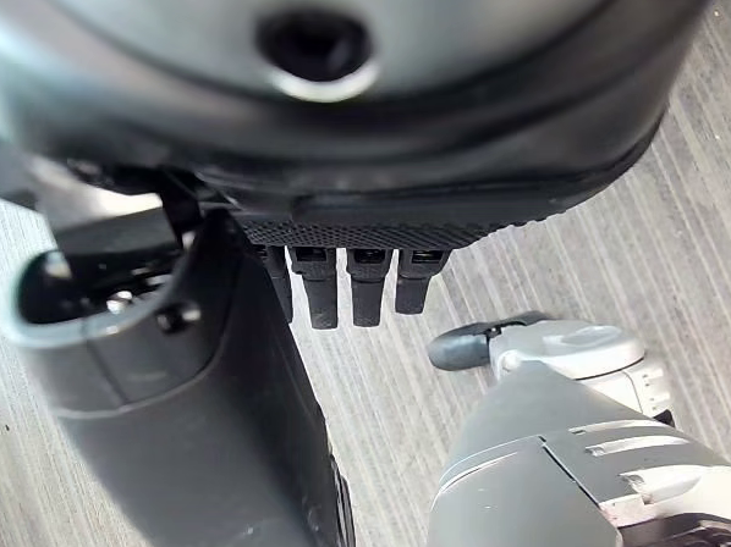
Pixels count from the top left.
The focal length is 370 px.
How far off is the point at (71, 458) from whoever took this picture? around 0.786 m
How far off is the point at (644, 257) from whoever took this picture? around 0.546 m
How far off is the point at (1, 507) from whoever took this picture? around 0.863 m
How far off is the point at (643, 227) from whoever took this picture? around 0.546 m
